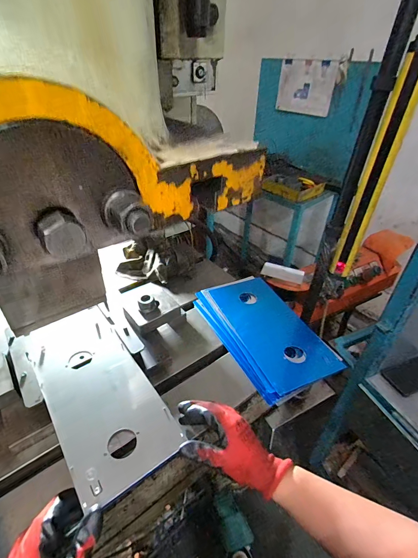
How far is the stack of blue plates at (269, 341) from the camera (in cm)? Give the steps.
Edge pixels: (220, 285), (299, 392)
Actual span ≈ 28.3 cm
Span in pixels = √((299 − 220)² + (392 − 285)²) = 133 px
Focal length ≈ 300 px
Distance from the camera = focal length × actual span / span in pixels = 300 × 28.3 / 133 = 63.8 cm
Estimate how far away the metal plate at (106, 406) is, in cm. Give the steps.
Edge pixels: (68, 316), (137, 483)
Actual span ≈ 29.6 cm
Span in pixels = √((137 − 68)² + (483 − 316)²) = 181 px
Distance from the camera = focal length × actual span / span in pixels = 300 × 29.6 / 181 = 49.1 cm
